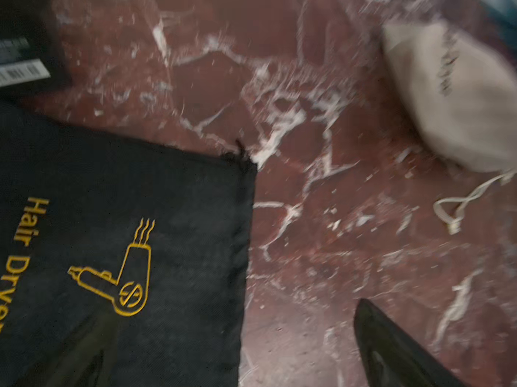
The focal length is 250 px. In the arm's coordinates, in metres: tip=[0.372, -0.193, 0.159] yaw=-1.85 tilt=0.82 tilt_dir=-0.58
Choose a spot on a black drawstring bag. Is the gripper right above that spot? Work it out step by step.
Black drawstring bag: pixel (76, 280)
Spot straight below the gripper: (188, 276)
Gap right in the image ≈ -0.087 m
Gap up in the image ≈ 0.000 m
Image right, in the arm's axes = (cos(yaw), sin(yaw)) = (cos(-1.85), sin(-1.85)) = (-0.276, -0.961)
Image up, in the arm's axes = (-sin(yaw), cos(yaw)) = (0.961, -0.276)
Move = gap right * image right + gap up * image up = -0.087 * (-0.276, -0.961) + 0.000 * (0.961, -0.276) = (0.024, 0.084) m
Target = tip + move = (0.372, -0.193) + (0.024, 0.084) = (0.396, -0.109) m
Length of the move = sqrt(0.024^2 + 0.084^2) = 0.087 m
Lined up (within 0.02 m)? 0.087 >= 0.02, so no
